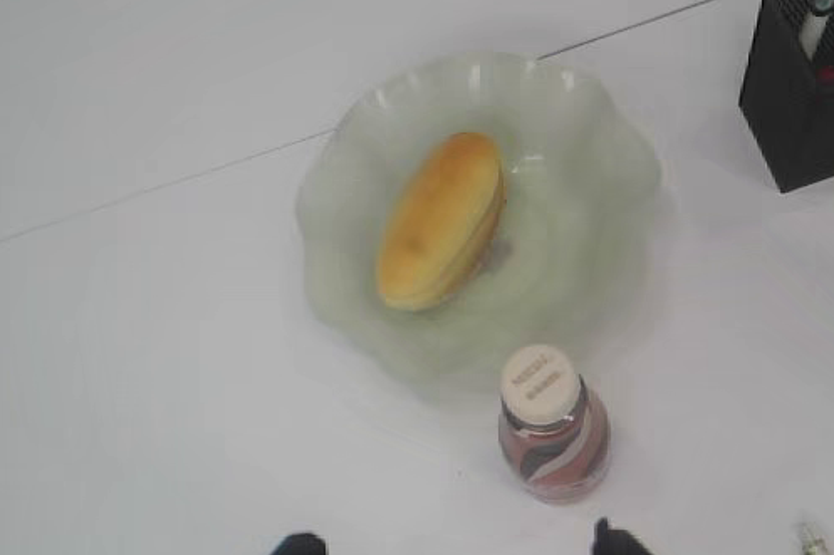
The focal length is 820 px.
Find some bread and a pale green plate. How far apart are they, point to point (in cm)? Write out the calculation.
Bread: pixel (445, 217), depth ≈ 48.0 cm
Pale green plate: pixel (579, 166), depth ≈ 51.9 cm
Offset in the image plane ≈ 9.3 cm
Depth offset = 51.9 - 48.0 = 3.9 cm
Straight-line distance = sqrt(offset in the image plane^2 + depth offset^2) = sqrt(9.3^2 + 3.9^2) = 10.1 cm
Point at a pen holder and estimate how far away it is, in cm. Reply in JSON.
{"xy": [821, 119], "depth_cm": 44.2}
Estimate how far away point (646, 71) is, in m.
0.556
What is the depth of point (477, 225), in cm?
49.0
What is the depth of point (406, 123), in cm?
53.2
